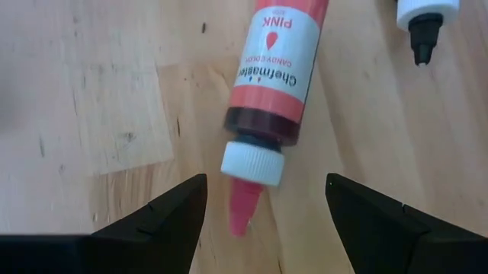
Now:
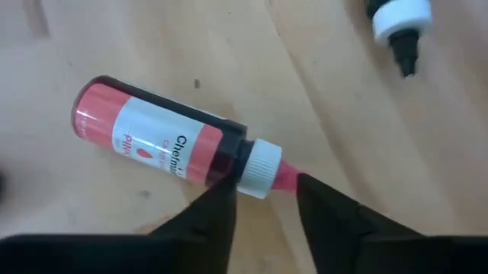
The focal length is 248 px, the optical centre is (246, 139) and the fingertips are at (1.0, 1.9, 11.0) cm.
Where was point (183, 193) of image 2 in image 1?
[171, 142]
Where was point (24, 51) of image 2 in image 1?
out of view
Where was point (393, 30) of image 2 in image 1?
[417, 12]
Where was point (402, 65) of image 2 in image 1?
[417, 51]
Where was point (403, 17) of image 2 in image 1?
[431, 1]
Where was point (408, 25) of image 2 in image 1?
[434, 10]
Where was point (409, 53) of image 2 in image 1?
[429, 39]
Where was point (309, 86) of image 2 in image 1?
[320, 55]
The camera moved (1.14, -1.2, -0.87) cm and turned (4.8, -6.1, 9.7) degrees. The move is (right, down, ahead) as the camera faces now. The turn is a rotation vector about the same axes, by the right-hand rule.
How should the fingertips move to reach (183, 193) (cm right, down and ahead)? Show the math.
In image 1: (171, 142)
Lens distortion: small
Without the rotation = (171, 142) rotated by (-4.8, 6.1, -9.7) degrees = (202, 173)
Parallax in y = 173 - 193 = -20 px
Pixels from centre = 173 - 139 = 34 px
Depth = (focal length * move down - pixels from centre * move ahead) / parallax = (248 * (-1.2) - 34 * (-0.87)) / (-20) = (-297.6 - (-29.58)) / (-20) = -268.02 / (-20) = 13.4 cm
Right of the camera = (x - centre x) * depth / focal length = (183 - 246) * 13.4 / 248 = -3.4 cm
Down from the camera = (y - centre y) * depth / focal length = (193 - 139) * 13.4 / 248 = 2.9 cm
From the fingertips = (right, down, depth) - fingertips = (-3.4, 2.9, 13.4) - (1.0, 1.9, 11.0) = (-4.4, 1.0, 2.4) cm
Would closing now pinch that exact spot? no
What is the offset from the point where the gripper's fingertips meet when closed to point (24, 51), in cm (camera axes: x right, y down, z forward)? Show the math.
In image 1: out of view, so can't triangulate
Depth by eye: about 14.4 cm
Right of the camera: about -13.1 cm
Down from the camera: about -5.2 cm
From the fingertips = (right, down, depth) - fingertips = (-13.1, -5.2, 14.4) - (1.0, 1.9, 11.0) = (-14.1, -7.1, 3.4) cm
Would closing now pinch that exact spot? no
